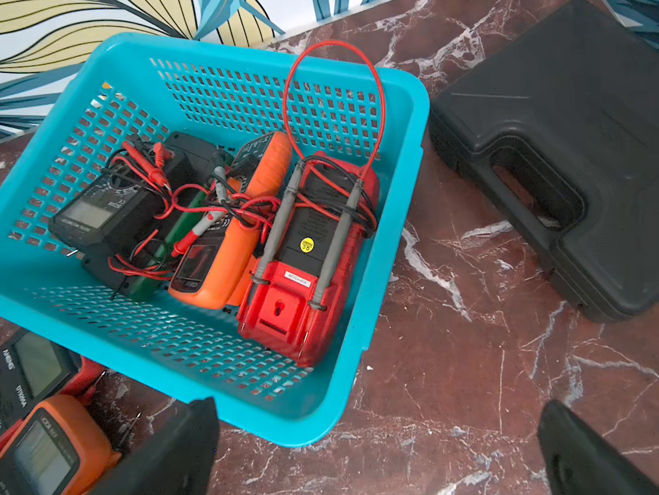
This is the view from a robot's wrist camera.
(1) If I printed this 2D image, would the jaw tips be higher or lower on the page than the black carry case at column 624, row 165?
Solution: lower
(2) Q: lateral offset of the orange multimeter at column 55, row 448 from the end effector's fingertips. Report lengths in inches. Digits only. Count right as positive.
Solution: -10.5
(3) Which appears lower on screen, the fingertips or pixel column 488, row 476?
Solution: pixel column 488, row 476
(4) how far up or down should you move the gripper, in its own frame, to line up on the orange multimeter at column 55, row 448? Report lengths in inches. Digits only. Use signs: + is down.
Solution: 7.6
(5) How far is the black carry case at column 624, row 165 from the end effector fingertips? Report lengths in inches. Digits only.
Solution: 10.9
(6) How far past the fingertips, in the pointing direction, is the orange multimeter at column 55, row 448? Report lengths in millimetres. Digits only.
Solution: 108
